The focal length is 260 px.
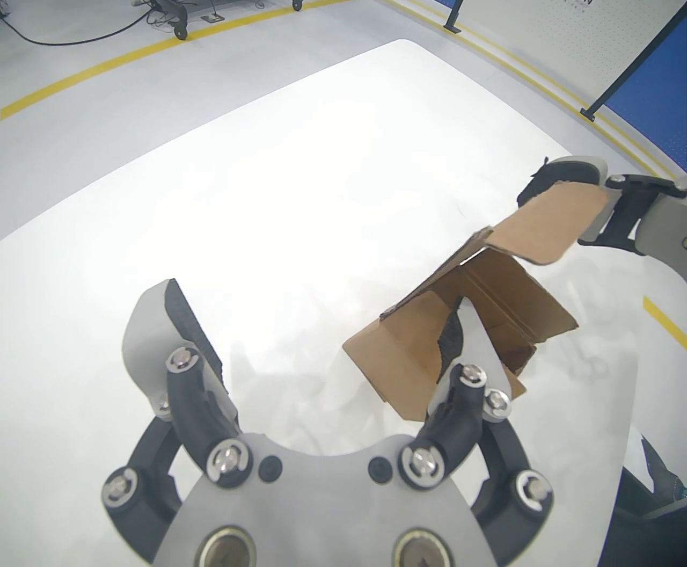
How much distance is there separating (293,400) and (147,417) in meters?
0.105

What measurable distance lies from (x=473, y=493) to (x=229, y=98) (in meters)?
1.607

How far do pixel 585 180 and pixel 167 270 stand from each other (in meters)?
0.308

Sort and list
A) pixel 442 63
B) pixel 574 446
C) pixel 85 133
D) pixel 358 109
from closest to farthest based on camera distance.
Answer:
pixel 574 446 < pixel 358 109 < pixel 442 63 < pixel 85 133

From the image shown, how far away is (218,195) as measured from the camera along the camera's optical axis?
25.6 centimetres

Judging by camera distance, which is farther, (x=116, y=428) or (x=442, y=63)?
(x=442, y=63)

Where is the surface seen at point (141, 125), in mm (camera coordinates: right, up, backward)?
(-808, 703, -1055)

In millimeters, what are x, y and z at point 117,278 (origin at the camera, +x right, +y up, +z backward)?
(-175, 8, -206)

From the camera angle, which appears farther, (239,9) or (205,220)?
(239,9)

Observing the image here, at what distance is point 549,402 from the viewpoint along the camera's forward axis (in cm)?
24.5

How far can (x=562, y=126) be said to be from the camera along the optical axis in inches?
70.10

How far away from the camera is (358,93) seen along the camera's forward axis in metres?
0.375

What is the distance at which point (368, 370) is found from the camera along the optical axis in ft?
0.671

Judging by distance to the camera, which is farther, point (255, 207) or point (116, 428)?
point (255, 207)

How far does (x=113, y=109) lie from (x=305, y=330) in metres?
1.511

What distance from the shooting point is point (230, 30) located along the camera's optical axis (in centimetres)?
146.1

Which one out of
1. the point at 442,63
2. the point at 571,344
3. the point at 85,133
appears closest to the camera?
the point at 571,344

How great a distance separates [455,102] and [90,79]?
5.553 ft

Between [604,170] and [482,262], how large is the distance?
9.4 cm

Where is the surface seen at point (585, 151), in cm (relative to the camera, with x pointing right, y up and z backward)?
(187.4, 99.4, -171.3)

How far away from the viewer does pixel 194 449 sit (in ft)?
0.201

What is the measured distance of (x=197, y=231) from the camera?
236 millimetres

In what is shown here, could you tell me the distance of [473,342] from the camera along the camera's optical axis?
0.093 metres
